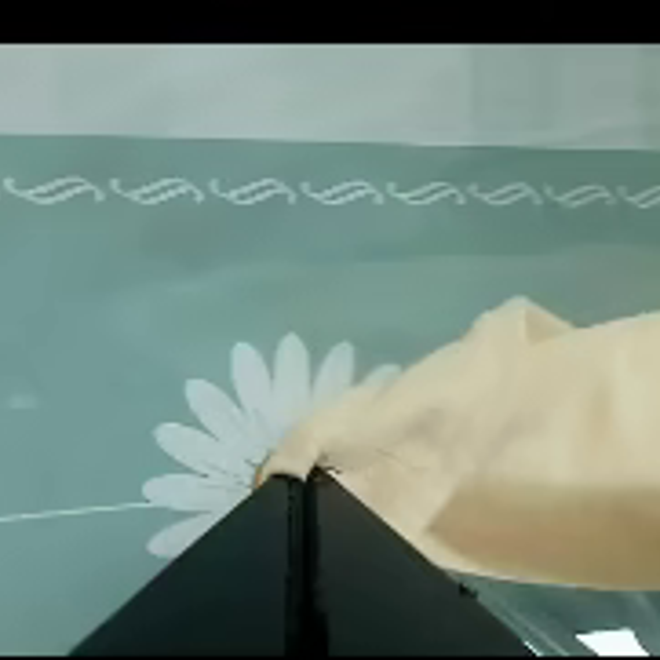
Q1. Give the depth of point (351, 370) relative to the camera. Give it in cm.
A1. about 33.4 cm

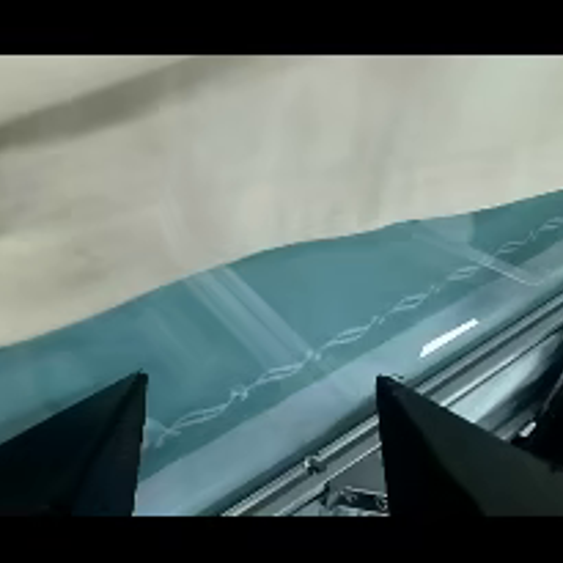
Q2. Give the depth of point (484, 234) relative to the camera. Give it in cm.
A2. about 30.1 cm

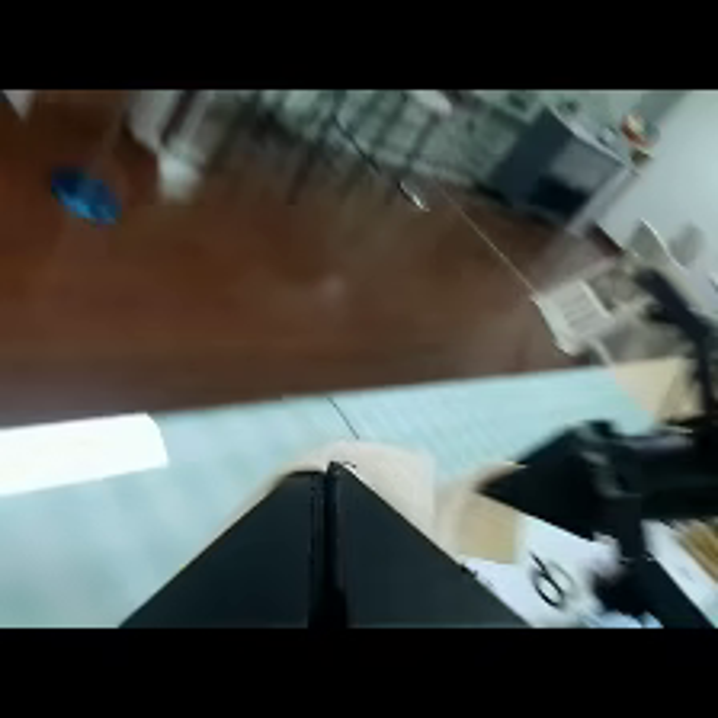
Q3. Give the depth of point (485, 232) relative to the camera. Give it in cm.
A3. about 537.6 cm

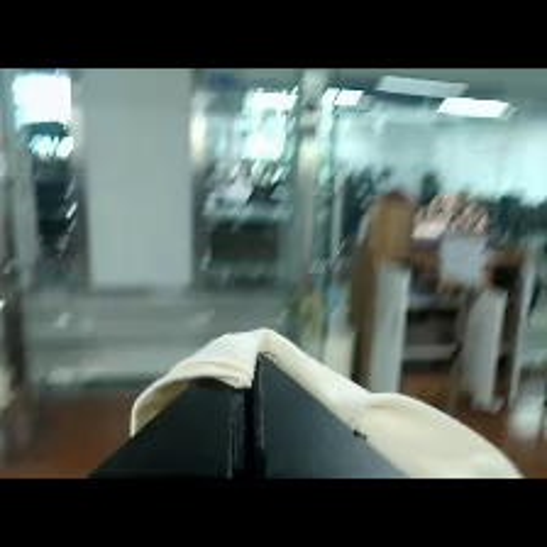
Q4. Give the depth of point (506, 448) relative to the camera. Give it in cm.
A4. about 285.5 cm

